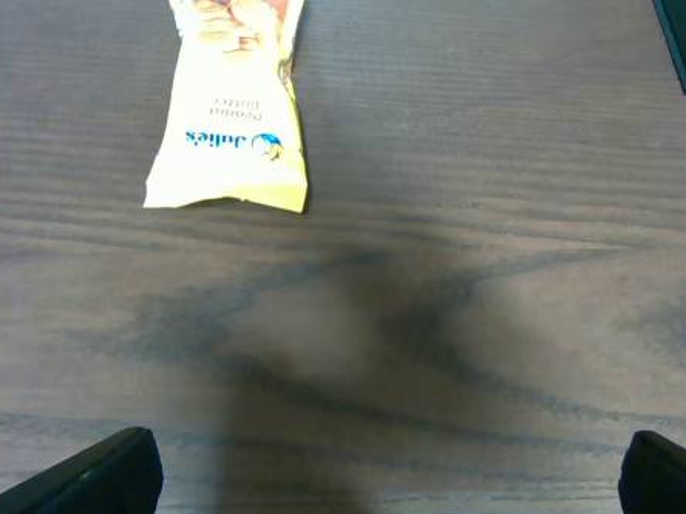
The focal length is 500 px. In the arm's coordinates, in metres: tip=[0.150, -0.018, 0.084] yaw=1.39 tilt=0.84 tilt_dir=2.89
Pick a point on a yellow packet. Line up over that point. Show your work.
Yellow packet: pixel (230, 155)
Spot straight below the gripper: (364, 467)
Error right in the image ≈ -0.058 m
Error up in the image ≈ 0.119 m
Image right, in the arm's axes = (cos(yaw), sin(yaw)) = (cos(1.39), sin(1.39)) = (0.180, 0.984)
Image up, in the arm's axes = (-sin(yaw), cos(yaw)) = (-0.984, 0.180)
Move = error right · image right + error up · image up = -0.058 · (0.180, 0.984) + 0.119 · (-0.984, 0.180) = (-0.128, -0.036) m
Target = tip + move = (0.150, -0.018) + (-0.128, -0.036) = (0.022, -0.054) m
Distance to move = √((-0.128)² + (-0.036)²) = 0.133 m
Lined up before the move (within 0.02 m)? 0.133 ≥ 0.02, so no
